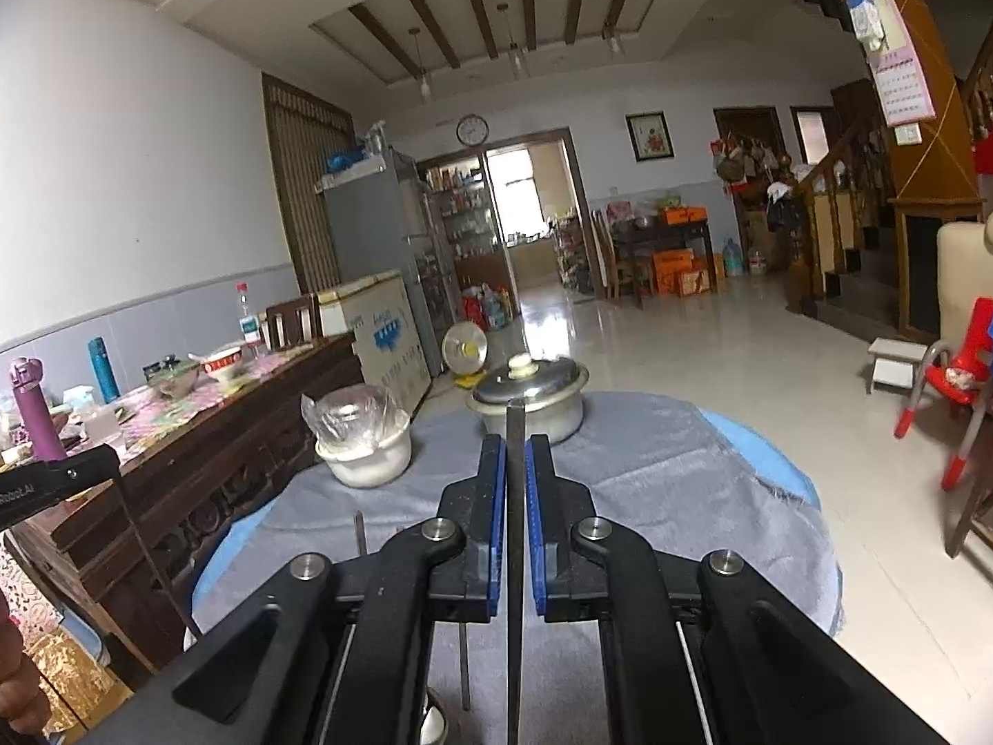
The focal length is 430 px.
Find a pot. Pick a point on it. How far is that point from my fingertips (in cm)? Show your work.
Where the fingertips would meet: pixel (513, 451), depth: about 12.9 cm
Pot: pixel (546, 384), depth: about 68.9 cm
Forward = object depth - fingertip depth = 68.9 - 12.9 = 56.0 cm
Right of the fingertips: about 5.8 cm
Down from the fingertips: about 4.6 cm
Distance = sqrt(forward^2 + right^2 + down^2) = sqrt(56.0^2 + 5.8^2 + 4.6^2) = 56.5 cm
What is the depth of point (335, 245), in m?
3.11
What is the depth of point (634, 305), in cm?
414.1
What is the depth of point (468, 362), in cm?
292.9
